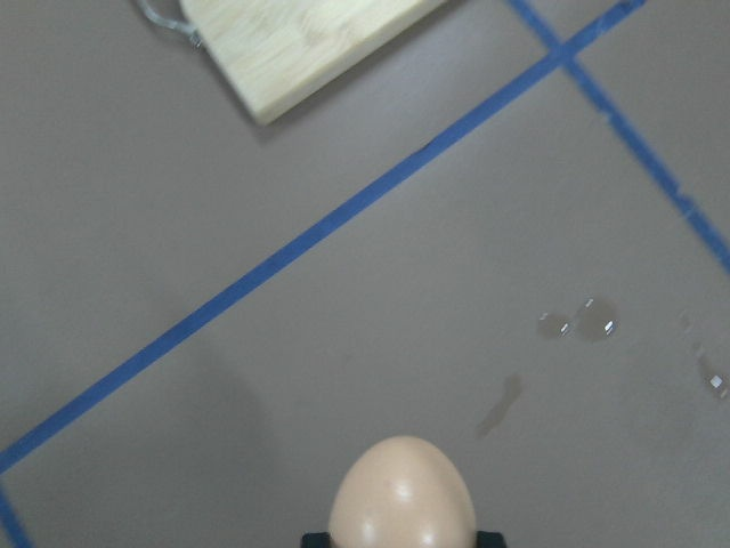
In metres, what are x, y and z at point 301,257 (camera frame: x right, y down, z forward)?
(-0.036, -0.011, 0.300)

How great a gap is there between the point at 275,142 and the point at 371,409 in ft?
0.529

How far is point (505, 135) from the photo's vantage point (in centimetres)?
29.8

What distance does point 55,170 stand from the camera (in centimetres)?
31.6

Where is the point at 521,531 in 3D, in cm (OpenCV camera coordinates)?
(8.2, 13.4, 27.9)

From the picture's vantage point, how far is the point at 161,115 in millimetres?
314

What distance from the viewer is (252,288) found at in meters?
0.303

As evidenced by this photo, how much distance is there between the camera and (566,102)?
0.974ft

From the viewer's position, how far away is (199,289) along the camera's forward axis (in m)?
0.304

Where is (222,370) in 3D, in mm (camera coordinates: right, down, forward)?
(-80, 52, 299)

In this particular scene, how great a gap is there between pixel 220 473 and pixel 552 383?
0.188 meters

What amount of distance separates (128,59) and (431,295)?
0.229 meters

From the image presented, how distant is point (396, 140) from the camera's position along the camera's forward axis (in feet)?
0.993

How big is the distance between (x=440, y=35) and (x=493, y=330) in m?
0.171

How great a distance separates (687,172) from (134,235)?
1.025ft

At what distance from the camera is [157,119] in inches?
12.38

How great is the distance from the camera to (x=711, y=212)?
28.6 centimetres

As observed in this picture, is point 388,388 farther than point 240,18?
No

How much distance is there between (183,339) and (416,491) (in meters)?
0.195
